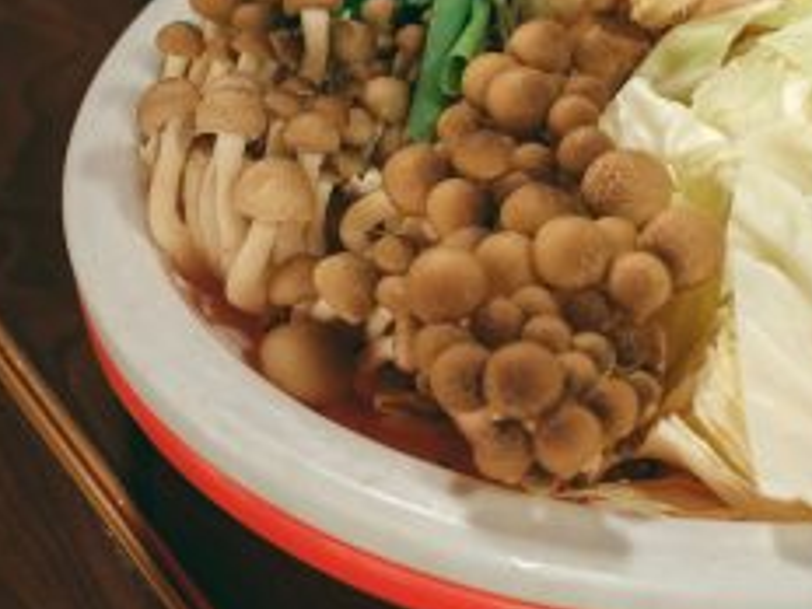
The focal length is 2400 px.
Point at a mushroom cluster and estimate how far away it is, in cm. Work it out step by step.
Position in the image: (428, 222)
Endpoints: (162, 75), (666, 355)
Size in the image = sqrt((666 - 162)**2 + (355 - 75)**2) = 577 px
Physical size ~ 12.6 cm
Distance from the camera = focal length * physical size / size in the image = 2400 * 12.6 / 577 = 52.4 cm
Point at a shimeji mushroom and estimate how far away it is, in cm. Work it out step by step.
Position in the image: (169, 166)
Endpoints: (166, 78), (180, 271)
Size in the image = sqrt((180 - 166)**2 + (271 - 78)**2) = 194 px
Physical size ~ 4.6 cm
Distance from the camera = focal length * physical size / size in the image = 2400 * 4.6 / 194 = 56.9 cm
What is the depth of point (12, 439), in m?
0.584
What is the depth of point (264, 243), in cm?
54.6
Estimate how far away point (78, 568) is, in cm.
54.5
